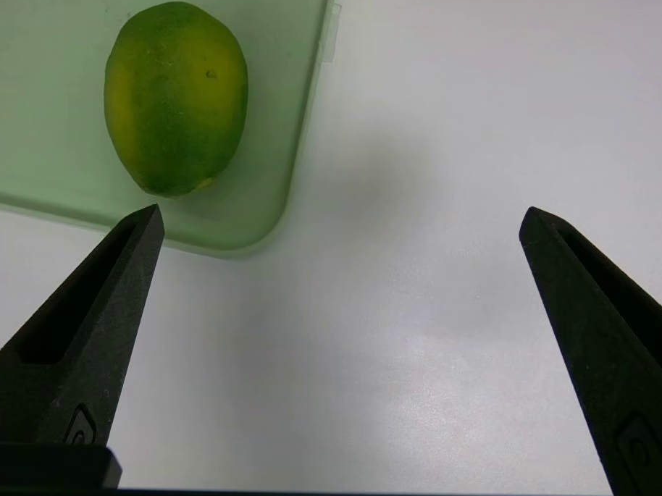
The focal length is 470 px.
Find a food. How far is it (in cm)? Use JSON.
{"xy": [174, 65], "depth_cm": 18.5}
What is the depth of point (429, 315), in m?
0.241
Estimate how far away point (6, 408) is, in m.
0.064
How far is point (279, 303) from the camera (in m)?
0.248
